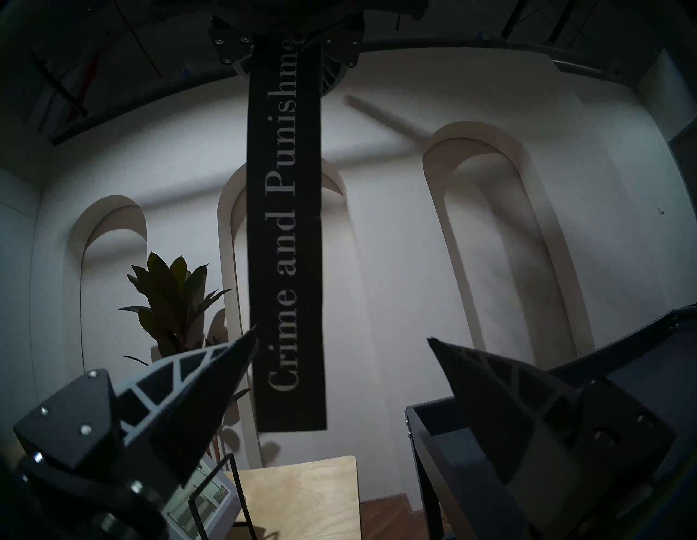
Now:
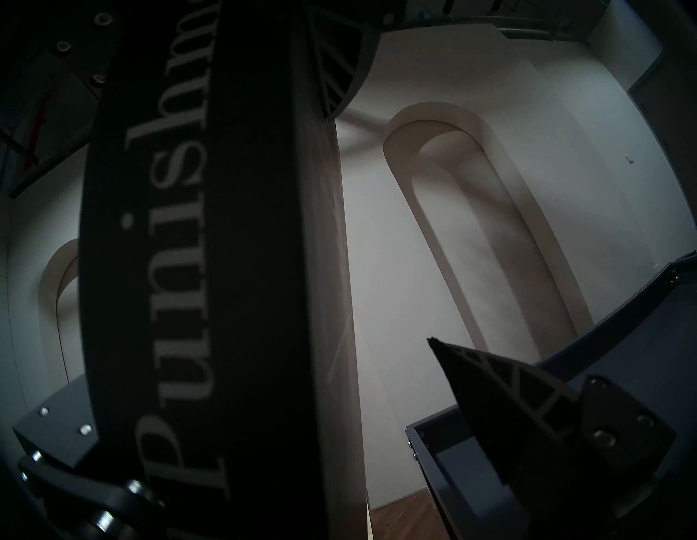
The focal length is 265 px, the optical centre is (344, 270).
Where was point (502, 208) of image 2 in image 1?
[528, 236]
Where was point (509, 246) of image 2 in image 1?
[528, 274]
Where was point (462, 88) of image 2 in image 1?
[509, 113]
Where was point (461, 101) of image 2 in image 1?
[505, 125]
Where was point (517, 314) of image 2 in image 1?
[525, 342]
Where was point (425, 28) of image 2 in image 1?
[482, 48]
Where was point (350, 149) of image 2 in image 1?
[393, 154]
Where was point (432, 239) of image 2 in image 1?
[454, 254]
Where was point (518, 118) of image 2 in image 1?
[558, 151]
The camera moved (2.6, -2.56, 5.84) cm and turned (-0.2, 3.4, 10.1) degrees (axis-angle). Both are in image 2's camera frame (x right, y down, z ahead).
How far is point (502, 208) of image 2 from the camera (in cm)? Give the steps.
Same point in image 1: (528, 236)
Lens distortion: too large to triangulate
Depth ≈ 170.7 cm
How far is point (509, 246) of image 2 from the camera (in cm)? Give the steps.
Same point in image 1: (528, 274)
Lens distortion: too large to triangulate
Depth ≈ 164.5 cm
